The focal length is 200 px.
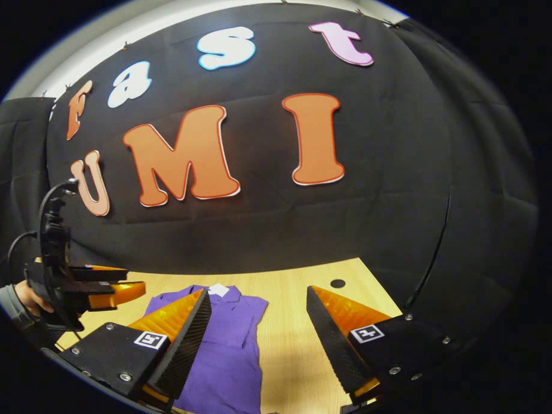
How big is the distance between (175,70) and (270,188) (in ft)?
1.794

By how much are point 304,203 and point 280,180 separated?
0.115 metres

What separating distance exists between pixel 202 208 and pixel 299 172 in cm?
32.3

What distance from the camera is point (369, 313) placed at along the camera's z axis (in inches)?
3.68

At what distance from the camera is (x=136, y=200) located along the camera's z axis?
545 mm

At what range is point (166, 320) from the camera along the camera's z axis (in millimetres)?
83

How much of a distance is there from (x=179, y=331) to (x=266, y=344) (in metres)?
0.426

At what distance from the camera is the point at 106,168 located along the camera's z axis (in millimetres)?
486

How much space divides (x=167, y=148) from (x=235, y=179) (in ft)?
0.770

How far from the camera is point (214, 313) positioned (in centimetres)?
48.1

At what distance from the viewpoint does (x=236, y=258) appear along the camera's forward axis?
68.8 cm

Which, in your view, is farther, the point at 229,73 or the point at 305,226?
the point at 305,226

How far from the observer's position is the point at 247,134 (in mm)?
487

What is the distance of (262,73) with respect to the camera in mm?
419

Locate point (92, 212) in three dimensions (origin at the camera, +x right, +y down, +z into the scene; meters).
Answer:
(-0.799, 0.025, 0.553)

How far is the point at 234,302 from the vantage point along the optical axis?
0.537 metres

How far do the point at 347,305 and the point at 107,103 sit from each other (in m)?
0.918

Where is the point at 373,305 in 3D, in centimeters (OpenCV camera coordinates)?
(30.5, 32.9, 44.9)

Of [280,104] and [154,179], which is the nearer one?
[280,104]

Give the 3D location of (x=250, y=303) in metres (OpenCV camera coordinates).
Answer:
(-0.072, 0.344, 0.529)

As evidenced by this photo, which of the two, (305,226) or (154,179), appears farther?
(305,226)
